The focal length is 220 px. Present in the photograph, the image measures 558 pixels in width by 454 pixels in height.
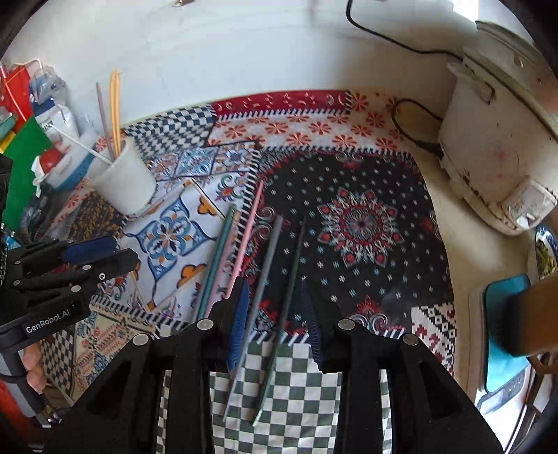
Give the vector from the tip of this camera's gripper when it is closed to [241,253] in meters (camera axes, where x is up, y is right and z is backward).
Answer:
(0.012, -0.036, -0.106)

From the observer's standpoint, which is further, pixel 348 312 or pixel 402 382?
pixel 348 312

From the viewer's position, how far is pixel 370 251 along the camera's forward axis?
0.222m

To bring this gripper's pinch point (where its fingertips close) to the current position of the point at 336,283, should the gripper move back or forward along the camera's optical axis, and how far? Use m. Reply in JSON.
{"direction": "forward", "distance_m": 0.081}

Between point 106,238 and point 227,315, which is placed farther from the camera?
point 106,238

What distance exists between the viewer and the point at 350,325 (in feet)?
0.247

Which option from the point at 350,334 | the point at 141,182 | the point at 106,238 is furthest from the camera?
the point at 141,182

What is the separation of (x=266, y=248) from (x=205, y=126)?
291mm

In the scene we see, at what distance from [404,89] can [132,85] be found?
530mm

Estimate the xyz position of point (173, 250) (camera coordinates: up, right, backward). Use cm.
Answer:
(-2.5, -12.6, -25.1)

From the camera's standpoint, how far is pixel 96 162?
239 mm

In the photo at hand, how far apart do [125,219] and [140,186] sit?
0.212ft

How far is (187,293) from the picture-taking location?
0.729 feet

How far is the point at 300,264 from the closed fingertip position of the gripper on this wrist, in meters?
0.100

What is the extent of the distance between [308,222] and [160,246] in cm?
19.2

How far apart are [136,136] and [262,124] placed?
1.034ft

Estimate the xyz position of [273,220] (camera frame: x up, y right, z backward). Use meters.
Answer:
(0.012, 0.001, -0.255)

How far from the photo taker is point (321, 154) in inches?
11.79

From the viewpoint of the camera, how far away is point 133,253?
146 millimetres

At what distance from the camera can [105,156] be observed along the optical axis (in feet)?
0.818

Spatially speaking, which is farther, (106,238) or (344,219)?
(344,219)

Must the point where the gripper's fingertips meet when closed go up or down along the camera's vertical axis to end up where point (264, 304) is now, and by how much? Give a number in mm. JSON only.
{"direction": "down", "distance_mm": 38}

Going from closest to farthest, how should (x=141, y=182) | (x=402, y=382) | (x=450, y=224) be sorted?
(x=402, y=382)
(x=450, y=224)
(x=141, y=182)

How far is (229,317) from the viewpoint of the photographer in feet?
0.278

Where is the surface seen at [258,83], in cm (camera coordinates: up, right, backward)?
(25.9, -2.5, -31.5)

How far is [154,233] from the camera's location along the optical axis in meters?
0.267

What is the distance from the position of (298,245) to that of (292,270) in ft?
0.095
